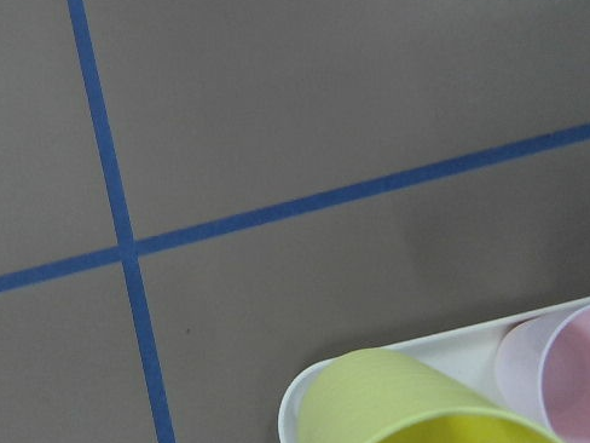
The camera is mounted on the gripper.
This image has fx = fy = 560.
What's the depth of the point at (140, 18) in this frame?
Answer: 363 mm
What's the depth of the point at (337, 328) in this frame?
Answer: 334 mm
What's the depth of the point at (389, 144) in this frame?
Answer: 352 mm
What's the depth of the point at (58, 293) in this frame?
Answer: 335 mm
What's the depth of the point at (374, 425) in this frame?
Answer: 167 mm
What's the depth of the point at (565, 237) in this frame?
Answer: 344 mm
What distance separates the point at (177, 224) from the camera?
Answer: 343 mm
